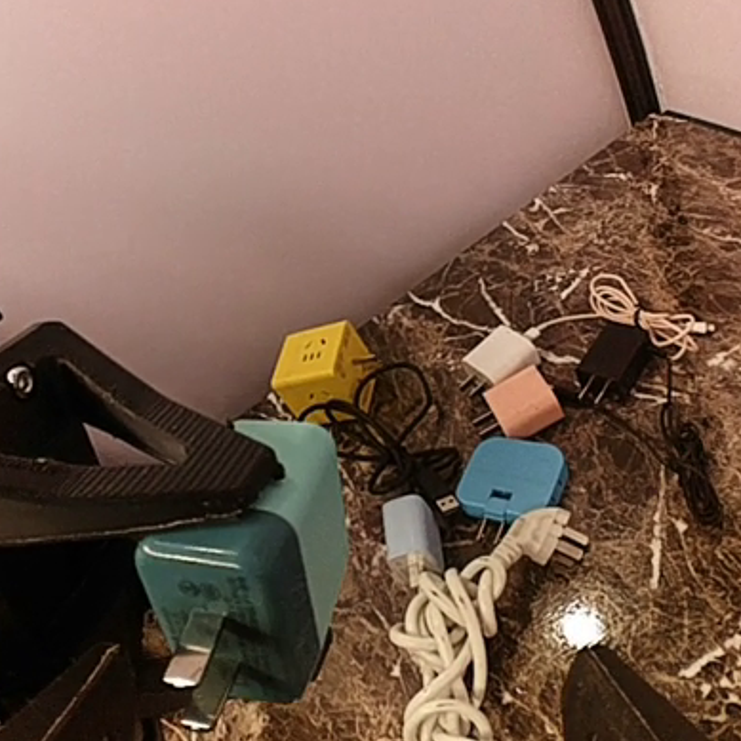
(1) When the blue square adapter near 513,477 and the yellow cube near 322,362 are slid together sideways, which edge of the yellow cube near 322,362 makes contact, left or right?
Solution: right
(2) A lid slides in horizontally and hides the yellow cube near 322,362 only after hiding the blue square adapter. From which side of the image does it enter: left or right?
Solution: right
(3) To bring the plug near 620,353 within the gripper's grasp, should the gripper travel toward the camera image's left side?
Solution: no
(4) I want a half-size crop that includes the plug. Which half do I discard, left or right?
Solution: left
